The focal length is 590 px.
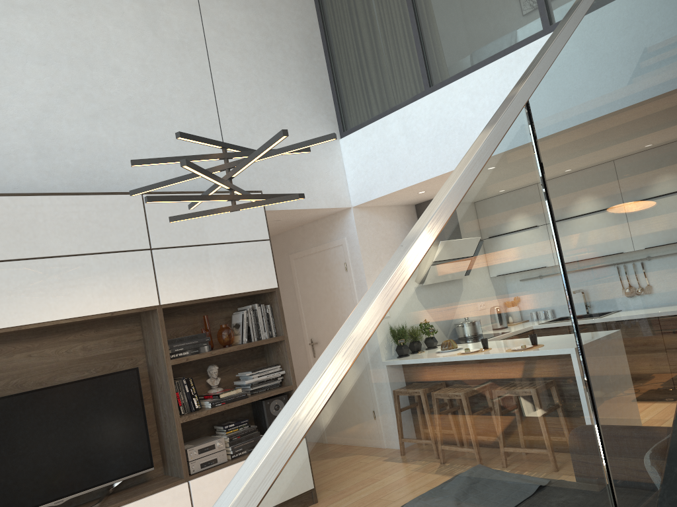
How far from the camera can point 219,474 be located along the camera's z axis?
404 centimetres

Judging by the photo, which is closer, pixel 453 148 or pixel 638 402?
pixel 638 402

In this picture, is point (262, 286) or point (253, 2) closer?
point (262, 286)

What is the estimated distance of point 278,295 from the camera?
4663 mm

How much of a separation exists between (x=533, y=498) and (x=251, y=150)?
2.38 meters

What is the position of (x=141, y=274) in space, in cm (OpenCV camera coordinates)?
(-133, 14, 394)

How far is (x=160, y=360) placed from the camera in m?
4.01

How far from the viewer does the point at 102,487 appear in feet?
12.2

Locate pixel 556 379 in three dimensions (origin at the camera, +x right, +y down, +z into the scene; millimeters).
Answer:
(327, 190, 880)

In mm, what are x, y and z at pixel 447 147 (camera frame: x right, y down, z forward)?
(921, -893, 4934)

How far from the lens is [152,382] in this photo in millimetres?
4140

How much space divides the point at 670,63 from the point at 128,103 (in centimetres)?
391

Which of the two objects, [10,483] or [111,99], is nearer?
[10,483]

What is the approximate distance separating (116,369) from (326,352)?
150 inches

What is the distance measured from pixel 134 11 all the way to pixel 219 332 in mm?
2636

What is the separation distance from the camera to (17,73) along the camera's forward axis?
3.99 m

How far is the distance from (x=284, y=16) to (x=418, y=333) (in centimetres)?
561

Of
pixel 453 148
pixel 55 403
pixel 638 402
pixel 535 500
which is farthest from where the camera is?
pixel 453 148

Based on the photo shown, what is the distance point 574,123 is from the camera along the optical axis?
3.57 feet

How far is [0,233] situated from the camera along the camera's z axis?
3.43 meters

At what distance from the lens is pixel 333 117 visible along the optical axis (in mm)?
5909

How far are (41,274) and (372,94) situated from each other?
11.1 ft

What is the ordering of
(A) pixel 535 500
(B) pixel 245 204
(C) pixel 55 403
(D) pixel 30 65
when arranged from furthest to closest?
(D) pixel 30 65, (C) pixel 55 403, (B) pixel 245 204, (A) pixel 535 500
